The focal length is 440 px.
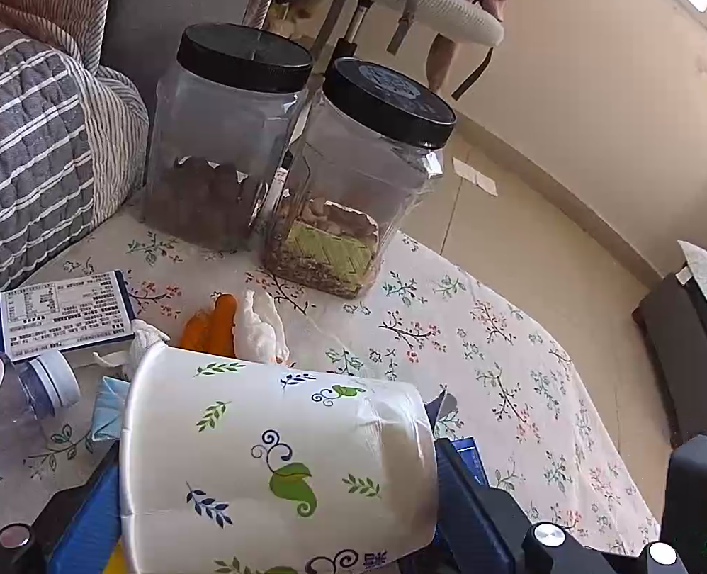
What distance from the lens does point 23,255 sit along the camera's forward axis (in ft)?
0.753

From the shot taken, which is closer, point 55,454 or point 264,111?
point 55,454

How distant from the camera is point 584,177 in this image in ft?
5.098

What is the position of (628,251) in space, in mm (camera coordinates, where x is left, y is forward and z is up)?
(-1196, 1612, 185)

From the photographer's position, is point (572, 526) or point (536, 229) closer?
point (572, 526)

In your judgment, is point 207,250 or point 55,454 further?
point 207,250

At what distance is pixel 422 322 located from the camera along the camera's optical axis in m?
0.373

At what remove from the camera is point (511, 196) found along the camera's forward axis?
56.84 inches

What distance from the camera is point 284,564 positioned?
8.8cm

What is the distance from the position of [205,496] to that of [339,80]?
0.245 metres

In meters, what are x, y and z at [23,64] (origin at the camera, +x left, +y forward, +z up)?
(0.194, 0.187, 0.149)

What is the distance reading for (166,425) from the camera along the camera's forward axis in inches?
3.75

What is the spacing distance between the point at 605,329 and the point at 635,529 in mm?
944

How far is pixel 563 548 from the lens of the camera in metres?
0.067

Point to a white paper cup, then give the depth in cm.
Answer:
(278,490), 9.3 cm

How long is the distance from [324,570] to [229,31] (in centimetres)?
31.7

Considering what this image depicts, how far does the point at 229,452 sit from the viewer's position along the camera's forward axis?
0.095 metres

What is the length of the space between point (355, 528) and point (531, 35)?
67.31 inches
